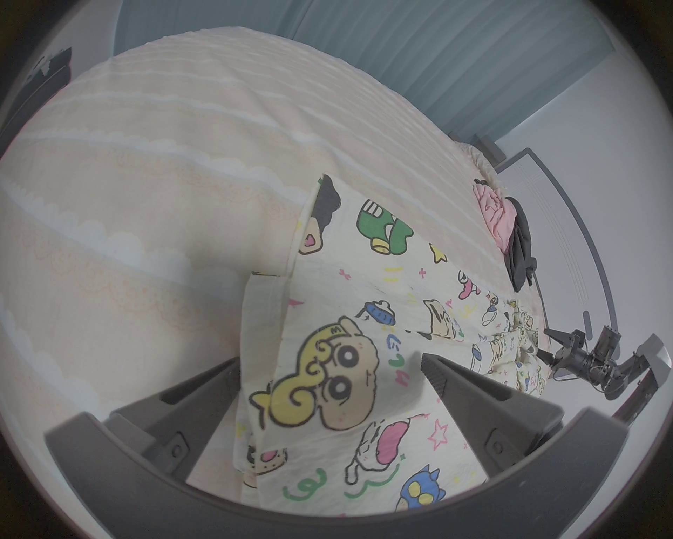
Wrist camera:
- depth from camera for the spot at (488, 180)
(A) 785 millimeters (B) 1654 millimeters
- A
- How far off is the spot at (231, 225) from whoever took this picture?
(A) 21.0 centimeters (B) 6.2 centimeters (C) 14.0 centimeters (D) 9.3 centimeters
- D
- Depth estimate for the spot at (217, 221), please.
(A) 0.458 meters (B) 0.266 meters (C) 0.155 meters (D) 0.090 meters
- D
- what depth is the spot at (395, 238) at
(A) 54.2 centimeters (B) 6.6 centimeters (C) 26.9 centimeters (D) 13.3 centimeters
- D
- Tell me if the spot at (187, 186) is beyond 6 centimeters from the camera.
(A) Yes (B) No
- A
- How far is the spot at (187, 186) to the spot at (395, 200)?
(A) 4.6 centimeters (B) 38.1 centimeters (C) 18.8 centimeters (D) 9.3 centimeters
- C
